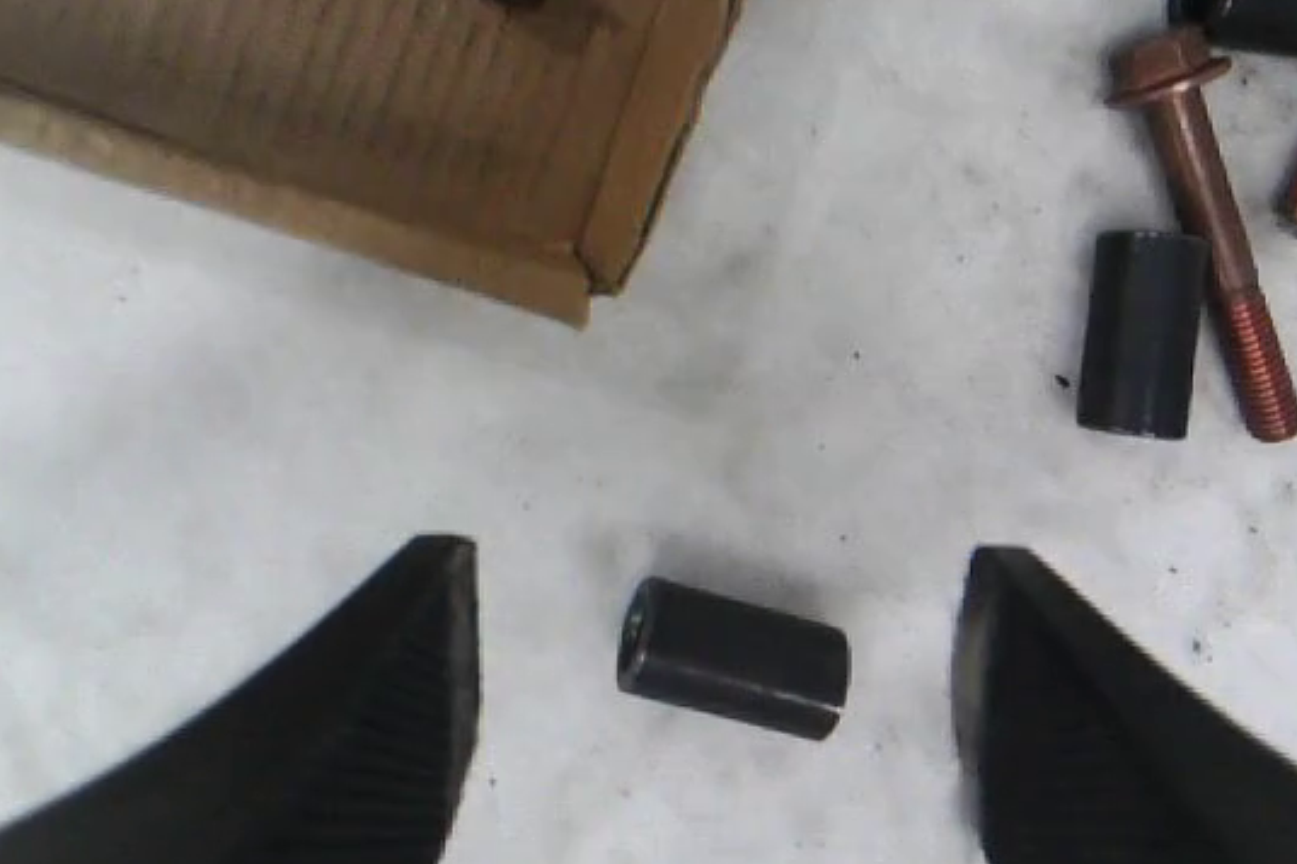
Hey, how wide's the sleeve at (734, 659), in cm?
My estimate is 1.7 cm.

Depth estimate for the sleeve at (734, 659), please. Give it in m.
I'd say 0.177 m.

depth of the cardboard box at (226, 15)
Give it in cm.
The cardboard box at (226, 15) sits about 17.4 cm away.

